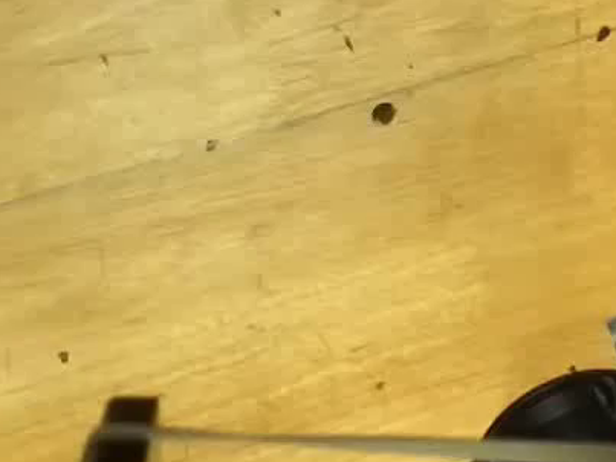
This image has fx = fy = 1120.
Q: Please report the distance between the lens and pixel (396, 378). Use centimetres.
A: Around 51.8 cm.
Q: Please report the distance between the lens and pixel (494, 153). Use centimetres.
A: Around 47.8 cm.
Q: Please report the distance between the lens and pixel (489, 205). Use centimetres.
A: Around 48.9 cm.
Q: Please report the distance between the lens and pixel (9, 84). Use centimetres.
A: Around 42.4 cm.
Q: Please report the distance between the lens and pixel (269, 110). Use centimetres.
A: Around 44.9 cm.
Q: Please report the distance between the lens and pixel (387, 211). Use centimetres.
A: Around 48.1 cm.
